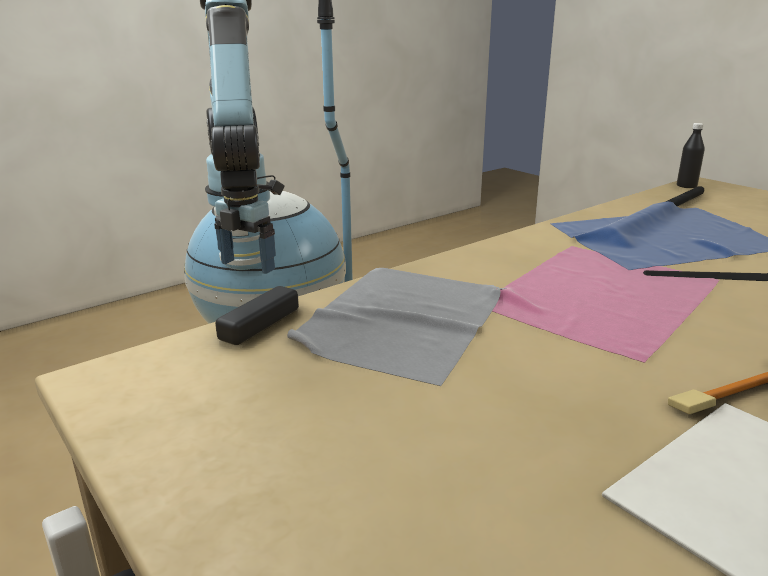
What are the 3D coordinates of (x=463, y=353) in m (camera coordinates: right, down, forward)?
(0.151, 0.124, 1.225)

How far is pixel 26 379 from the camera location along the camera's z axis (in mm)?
2500

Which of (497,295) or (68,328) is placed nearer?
(497,295)

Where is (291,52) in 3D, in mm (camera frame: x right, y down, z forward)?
(-473, -1204, 3301)

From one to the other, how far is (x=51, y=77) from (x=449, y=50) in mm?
2261

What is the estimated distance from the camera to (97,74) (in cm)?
277.4

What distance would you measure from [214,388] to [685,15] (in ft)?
9.921

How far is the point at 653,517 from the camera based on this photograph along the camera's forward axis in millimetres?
824

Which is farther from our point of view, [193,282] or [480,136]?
[480,136]

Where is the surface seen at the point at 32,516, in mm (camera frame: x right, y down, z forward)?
(-998, 649, 1833)

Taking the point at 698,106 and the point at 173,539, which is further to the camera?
the point at 698,106

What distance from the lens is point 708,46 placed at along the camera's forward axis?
305.3cm

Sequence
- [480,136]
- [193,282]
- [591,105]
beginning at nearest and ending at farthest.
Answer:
1. [193,282]
2. [591,105]
3. [480,136]

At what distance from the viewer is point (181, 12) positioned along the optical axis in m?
2.907

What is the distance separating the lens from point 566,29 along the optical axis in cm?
362.3

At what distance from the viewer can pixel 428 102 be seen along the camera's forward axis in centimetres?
397.2

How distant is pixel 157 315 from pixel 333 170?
130.3cm

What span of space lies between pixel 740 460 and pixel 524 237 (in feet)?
3.231

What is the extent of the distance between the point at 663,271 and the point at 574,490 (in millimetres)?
859

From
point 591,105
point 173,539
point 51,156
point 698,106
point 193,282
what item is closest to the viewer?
point 173,539

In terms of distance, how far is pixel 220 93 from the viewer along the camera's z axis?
118.4 centimetres

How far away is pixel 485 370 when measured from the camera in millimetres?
1169

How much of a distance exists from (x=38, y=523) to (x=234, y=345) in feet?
3.377
